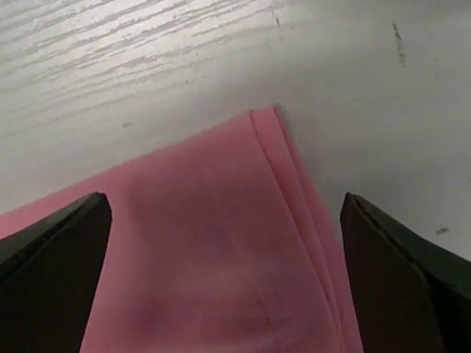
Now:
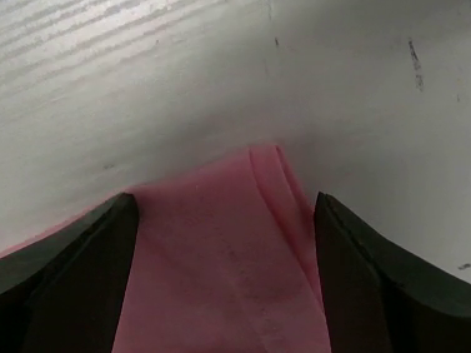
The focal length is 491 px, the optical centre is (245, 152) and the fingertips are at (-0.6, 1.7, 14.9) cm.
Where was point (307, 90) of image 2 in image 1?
[304, 63]
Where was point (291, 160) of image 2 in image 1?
[289, 124]
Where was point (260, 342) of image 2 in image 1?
[254, 291]
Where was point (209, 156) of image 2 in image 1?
[215, 117]
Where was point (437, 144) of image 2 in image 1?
[419, 116]
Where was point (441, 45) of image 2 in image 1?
[422, 28]
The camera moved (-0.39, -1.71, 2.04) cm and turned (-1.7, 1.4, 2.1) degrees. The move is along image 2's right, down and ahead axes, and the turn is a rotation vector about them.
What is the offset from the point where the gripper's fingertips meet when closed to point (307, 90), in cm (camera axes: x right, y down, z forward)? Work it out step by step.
Match in image 1: (304, 63)
Lens distortion: small
With the camera's turn undone = (304, 63) rotated by (1.7, -1.4, -2.1) degrees = (289, 46)
Disparity in y = 46 - 90 = -44 px
Pixels from centre = 46 - 152 = -106 px
Depth = (focal length · move down - pixels from centre · move ahead) / disparity = (491 · (-1.71) - (-106) · 2.04) / (-44) = (-839.61 - (-216.24)) / (-44) = -623.37 / (-44) = 14.2 cm
Right of the camera = (x - centre x) · depth / focal length = (307 - 245) · 14.2 / 491 = 1.8 cm
Down from the camera = (y - centre y) · depth / focal length = (90 - 152) · 14.2 / 491 = -1.8 cm
Offset = (right, down, depth) - fingertips = (1.8, -1.8, 14.2) - (-0.6, 1.7, 14.9) = (2.4, -3.5, -0.7) cm
If I closed now, would that point be between the fingertips? no
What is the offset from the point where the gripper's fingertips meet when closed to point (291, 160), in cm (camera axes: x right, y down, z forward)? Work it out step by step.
Match in image 1: (289, 124)
Lens distortion: small
With the camera's turn undone = (289, 124) rotated by (1.7, -1.4, -2.1) degrees = (276, 108)
Disparity in y = 108 - 160 = -52 px
Pixels from centre = 108 - 152 = -44 px
Depth = (focal length · move down - pixels from centre · move ahead) / disparity = (491 · (-1.71) - (-44) · 2.04) / (-52) = (-839.61 - (-89.76)) / (-52) = -749.85 / (-52) = 14.4 cm
Right of the camera = (x - centre x) · depth / focal length = (291 - 245) · 14.4 / 491 = 1.3 cm
Down from the camera = (y - centre y) · depth / focal length = (160 - 152) · 14.4 / 491 = 0.2 cm
Offset = (right, down, depth) - fingertips = (1.3, 0.2, 14.4) - (-0.6, 1.7, 14.9) = (1.9, -1.5, -0.5) cm
If I closed now, would that point be between the fingertips? maybe
